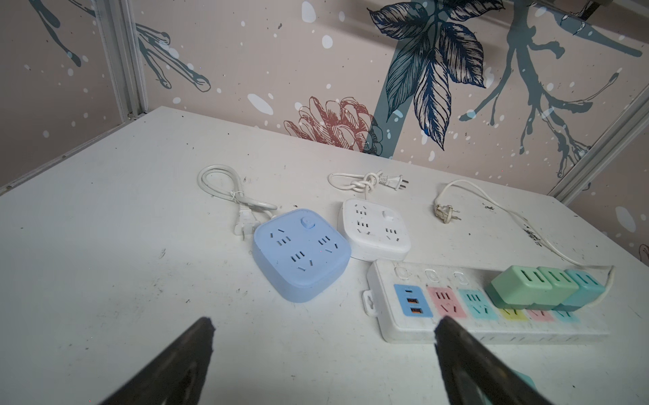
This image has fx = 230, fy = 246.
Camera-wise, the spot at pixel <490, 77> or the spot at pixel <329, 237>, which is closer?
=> spot at pixel <329, 237>
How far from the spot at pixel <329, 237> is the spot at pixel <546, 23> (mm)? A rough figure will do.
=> 658
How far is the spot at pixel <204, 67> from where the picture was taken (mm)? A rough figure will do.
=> 499
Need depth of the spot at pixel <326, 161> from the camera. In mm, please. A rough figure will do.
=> 506
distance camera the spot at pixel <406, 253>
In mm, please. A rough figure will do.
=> 302
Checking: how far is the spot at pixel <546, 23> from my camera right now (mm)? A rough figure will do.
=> 494
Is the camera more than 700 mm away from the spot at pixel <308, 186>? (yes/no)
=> no
